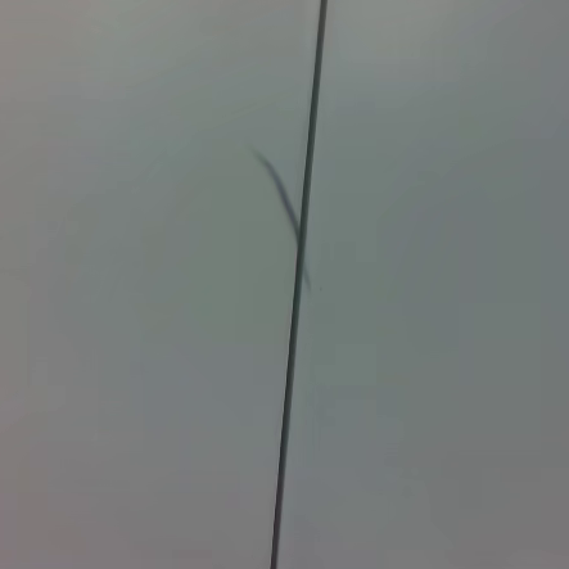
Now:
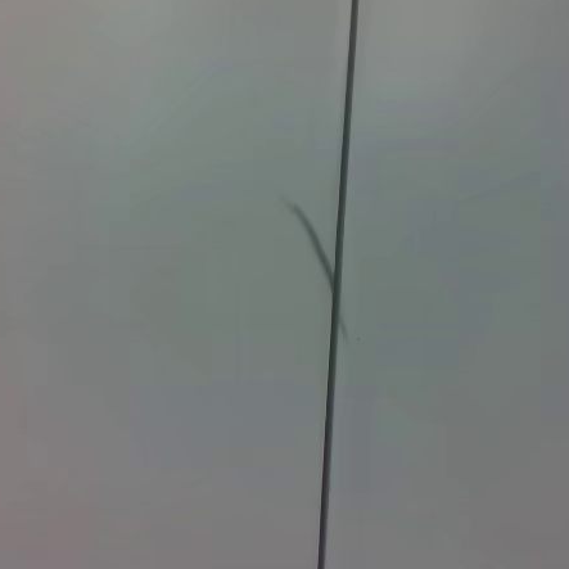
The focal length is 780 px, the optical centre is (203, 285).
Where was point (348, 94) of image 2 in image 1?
[319, 47]
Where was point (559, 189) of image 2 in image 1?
[520, 146]
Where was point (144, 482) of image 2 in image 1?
[110, 421]
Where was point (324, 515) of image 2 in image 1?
[283, 455]
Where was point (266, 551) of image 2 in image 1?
[226, 488]
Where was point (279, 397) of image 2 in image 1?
[243, 343]
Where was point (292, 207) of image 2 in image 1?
[260, 158]
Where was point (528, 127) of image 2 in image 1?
[493, 85]
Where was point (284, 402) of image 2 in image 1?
[247, 348]
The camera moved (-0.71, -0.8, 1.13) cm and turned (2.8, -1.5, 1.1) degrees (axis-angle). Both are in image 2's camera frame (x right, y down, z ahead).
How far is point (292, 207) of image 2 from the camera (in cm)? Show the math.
Match in image 1: (260, 158)
Lens distortion: small
Without the rotation = (260, 158) rotated by (-2.8, 1.5, -1.1) degrees = (278, 195)
Shift in x = 278 - 292 = -14 px
Pixels from centre = 278 - 203 = 75 px
Depth = (focal length × move right - pixels from centre × move ahead) / shift = (780 × (-0.71) - 75 × 1.13) / (-14) = (-553.8 - 84.75) / (-14) = -638.55 / (-14) = 45.6 cm
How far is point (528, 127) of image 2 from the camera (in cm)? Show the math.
Match in image 1: (493, 85)
Lens distortion: small
Without the rotation = (493, 85) rotated by (-2.8, 1.5, -1.1) degrees = (509, 118)
Shift in x = 509 - 528 = -19 px
Pixels from centre = 509 - 203 = 306 px
Depth = (focal length × move right - pixels from centre × move ahead) / shift = (780 × (-0.71) - 306 × 1.13) / (-19) = (-553.8 - 345.78) / (-19) = -899.58 / (-19) = 47.3 cm
